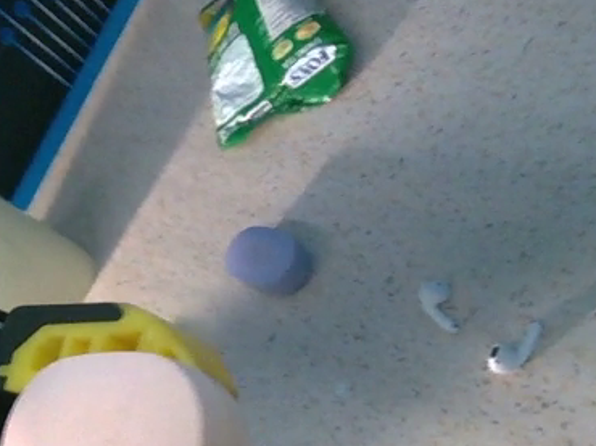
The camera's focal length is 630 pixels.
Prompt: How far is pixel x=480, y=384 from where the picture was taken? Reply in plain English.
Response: I'd say 0.326 m.

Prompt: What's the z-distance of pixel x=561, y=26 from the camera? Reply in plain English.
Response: Roughly 0.409 m.

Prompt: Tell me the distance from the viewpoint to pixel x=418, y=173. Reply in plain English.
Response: It's 0.413 m away.

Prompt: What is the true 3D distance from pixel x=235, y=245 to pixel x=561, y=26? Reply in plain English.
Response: Best guess: 0.240 m.

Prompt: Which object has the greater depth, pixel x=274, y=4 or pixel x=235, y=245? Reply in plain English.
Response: Pixel x=274, y=4 lies farther out.

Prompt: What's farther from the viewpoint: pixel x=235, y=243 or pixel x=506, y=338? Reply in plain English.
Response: That would be pixel x=235, y=243.

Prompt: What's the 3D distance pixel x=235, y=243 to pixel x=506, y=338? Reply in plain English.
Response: approx 0.185 m

